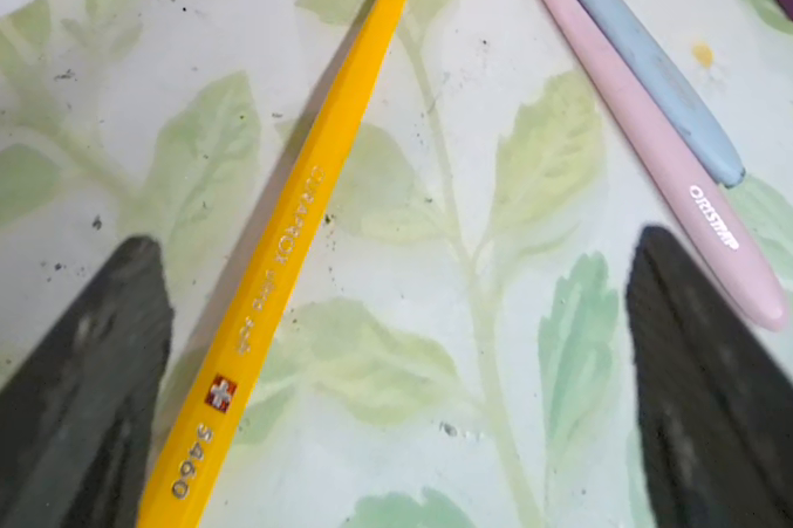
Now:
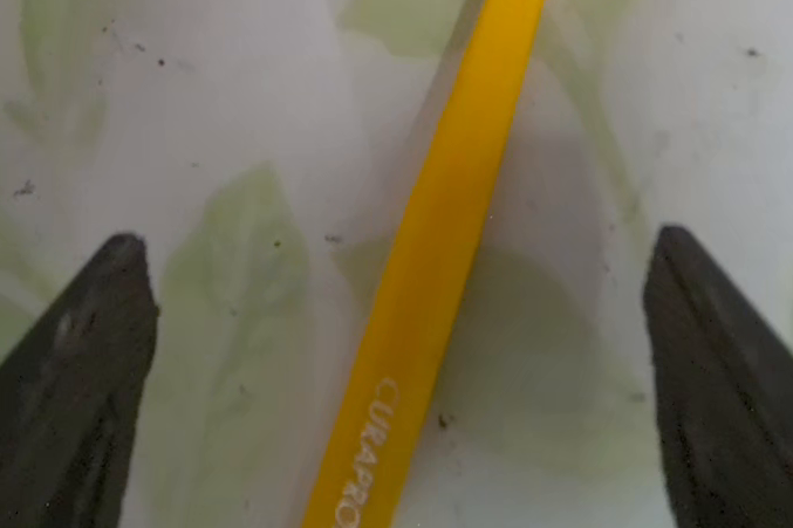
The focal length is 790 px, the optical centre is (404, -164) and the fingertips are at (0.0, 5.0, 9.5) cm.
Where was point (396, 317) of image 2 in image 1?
[318, 156]
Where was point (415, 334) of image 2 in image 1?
[327, 164]
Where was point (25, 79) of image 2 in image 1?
[82, 6]
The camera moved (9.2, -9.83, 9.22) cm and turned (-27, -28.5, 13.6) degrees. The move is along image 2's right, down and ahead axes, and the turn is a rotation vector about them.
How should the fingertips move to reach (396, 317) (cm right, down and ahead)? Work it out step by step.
In image 1: (318, 156)
Lens distortion: small
Without the rotation = (318, 156) rotated by (27, 28.5, -13.6) degrees = (759, -264)
Parallax in y = -264 - 317 = -581 px
Pixels from centre = -264 - (-164) = -100 px
Depth = (focal length · move down - pixels from centre · move ahead) / parallax = (790 · (-9.83) - (-100) · 9.22) / (-581) = (-7765.7 - (-922)) / (-581) = -6843.7 / (-581) = 11.8 cm
Right of the camera ≈ -0.1 cm
Down from the camera ≈ 6.8 cm
Offset = (right, down, depth) - fingertips = (-0.1, 6.8, 11.8) - (0.0, 5.0, 9.5) = (-0.1, 1.8, 2.3) cm
Between the fingers? no
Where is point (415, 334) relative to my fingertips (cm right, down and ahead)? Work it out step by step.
In image 1: (327, 164)
Lens distortion: small
Without the rotation = (327, 164) rotated by (27, 28.5, -13.6) degrees = (771, -259)
Parallax in y = -259 - 334 = -593 px
Pixels from centre = -259 - (-164) = -95 px
Depth = (focal length · move down - pixels from centre · move ahead) / parallax = (790 · (-9.83) - (-95) · 9.22) / (-593) = (-7765.7 - (-875.9)) / (-593) = -6889.8 / (-593) = 11.6 cm
Right of the camera ≈ 0.2 cm
Down from the camera ≈ 6.9 cm
Offset = (right, down, depth) - fingertips = (0.2, 6.9, 11.6) - (0.0, 5.0, 9.5) = (0.2, 1.9, 2.1) cm
Between the fingers? no
